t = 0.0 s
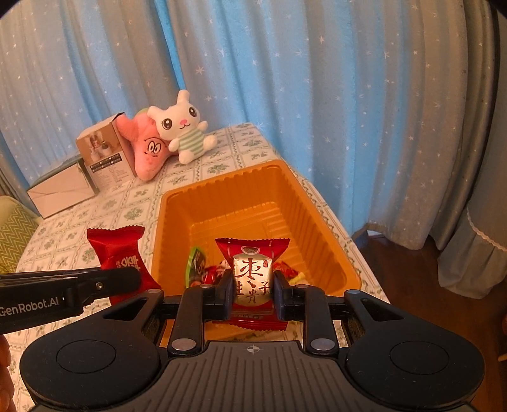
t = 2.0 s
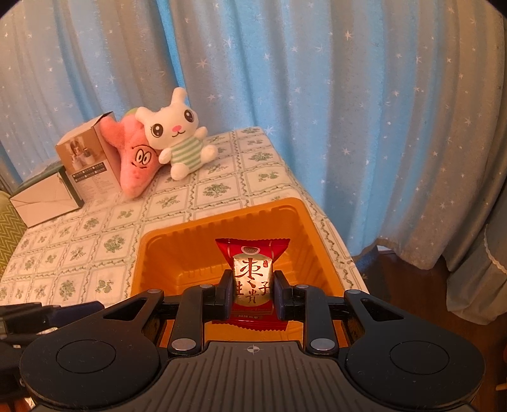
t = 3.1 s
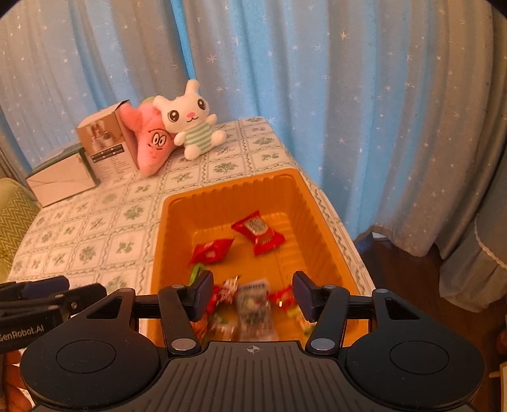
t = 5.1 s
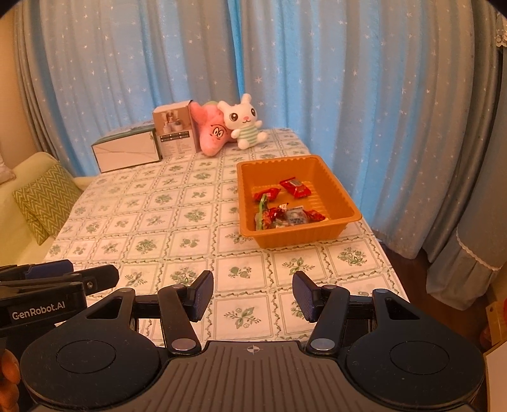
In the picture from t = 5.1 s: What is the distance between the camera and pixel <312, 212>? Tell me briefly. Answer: 482 millimetres from the camera.
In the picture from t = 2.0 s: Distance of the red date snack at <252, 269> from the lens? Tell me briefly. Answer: Roughly 133 millimetres.
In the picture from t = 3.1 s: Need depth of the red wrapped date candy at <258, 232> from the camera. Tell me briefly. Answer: Roughly 333 millimetres from the viewpoint.
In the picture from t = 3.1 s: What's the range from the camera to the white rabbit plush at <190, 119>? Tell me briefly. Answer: 517 millimetres, roughly.
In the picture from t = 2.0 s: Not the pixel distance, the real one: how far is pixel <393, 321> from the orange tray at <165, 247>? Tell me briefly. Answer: Looks like 291 millimetres.
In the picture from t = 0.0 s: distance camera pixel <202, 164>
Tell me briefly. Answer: Roughly 591 millimetres from the viewpoint.
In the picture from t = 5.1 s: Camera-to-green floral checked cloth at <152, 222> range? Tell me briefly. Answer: About 548 millimetres from the camera.
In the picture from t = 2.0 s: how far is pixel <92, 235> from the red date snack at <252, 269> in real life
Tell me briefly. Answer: Roughly 445 millimetres.
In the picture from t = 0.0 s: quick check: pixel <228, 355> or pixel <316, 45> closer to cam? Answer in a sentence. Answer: Pretty sure it's pixel <228, 355>.
